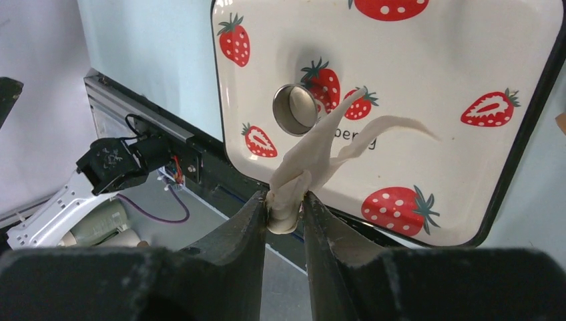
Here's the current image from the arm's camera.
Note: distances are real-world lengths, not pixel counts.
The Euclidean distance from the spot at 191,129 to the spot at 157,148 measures 0.07 m.
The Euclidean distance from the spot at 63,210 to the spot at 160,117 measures 0.23 m.
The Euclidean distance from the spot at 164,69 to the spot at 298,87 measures 0.28 m.
